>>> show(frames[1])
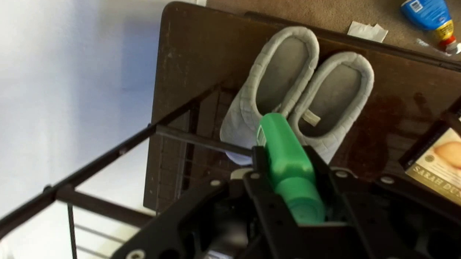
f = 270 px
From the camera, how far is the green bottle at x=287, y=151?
0.142 m.
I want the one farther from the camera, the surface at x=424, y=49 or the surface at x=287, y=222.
The surface at x=424, y=49.
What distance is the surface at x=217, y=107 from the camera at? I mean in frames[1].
0.511 m.
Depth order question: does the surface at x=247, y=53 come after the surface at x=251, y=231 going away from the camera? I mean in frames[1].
Yes.
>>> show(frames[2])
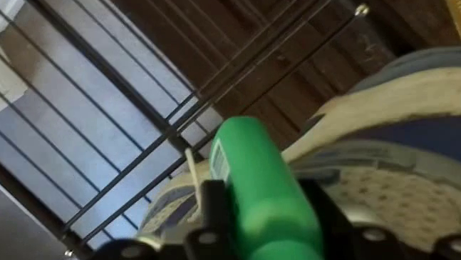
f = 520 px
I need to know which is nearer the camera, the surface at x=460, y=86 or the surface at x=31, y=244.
The surface at x=460, y=86.
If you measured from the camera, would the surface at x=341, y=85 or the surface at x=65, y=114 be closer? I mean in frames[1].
The surface at x=341, y=85.
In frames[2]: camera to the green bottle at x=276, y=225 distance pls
0.136 m.
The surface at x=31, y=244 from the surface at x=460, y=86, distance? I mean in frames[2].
2.786 m.
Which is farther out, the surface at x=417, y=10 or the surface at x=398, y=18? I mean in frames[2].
The surface at x=417, y=10.
